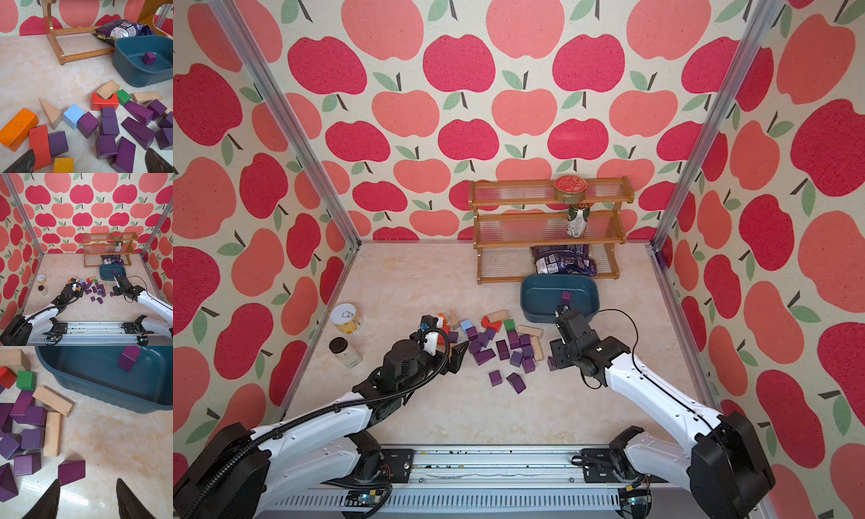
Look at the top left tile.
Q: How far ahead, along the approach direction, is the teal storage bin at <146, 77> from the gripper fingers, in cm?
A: About 19.5 cm.
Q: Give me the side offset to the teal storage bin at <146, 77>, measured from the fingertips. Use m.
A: 0.143 m to the right.
